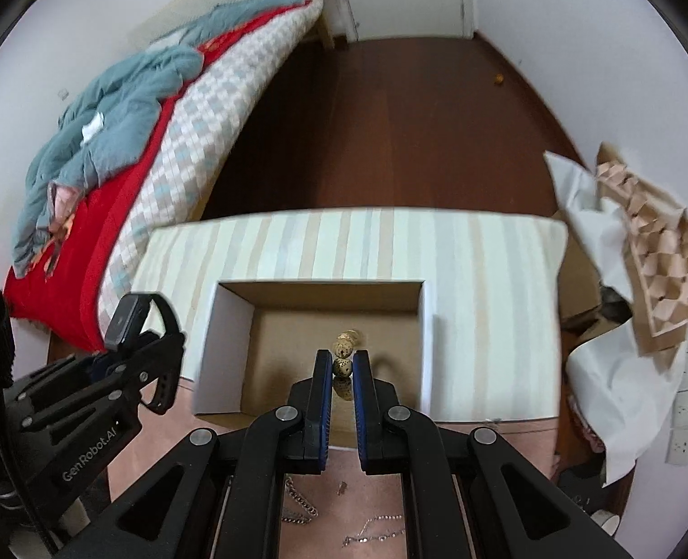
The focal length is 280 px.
The camera is separated from the watch at (125, 317) by twelve centimetres.
Between pixel (496, 227) and pixel (126, 225), the more distant from the lens is pixel (126, 225).
Looking through the camera, pixel (493, 363) is about twenty-two centimetres away.
Looking through the camera, pixel (294, 484) is about twenty-one centimetres away.
Measured from the camera, pixel (532, 288) is twenty-three centimetres away.
